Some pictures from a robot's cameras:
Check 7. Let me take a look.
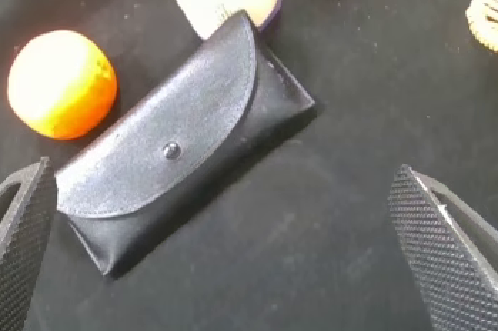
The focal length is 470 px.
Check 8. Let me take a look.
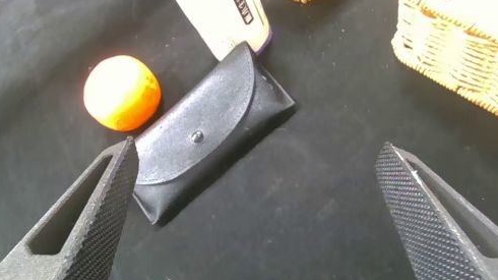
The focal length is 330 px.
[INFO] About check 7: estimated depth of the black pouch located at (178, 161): 263 mm.
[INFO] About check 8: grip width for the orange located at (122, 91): 74 mm.
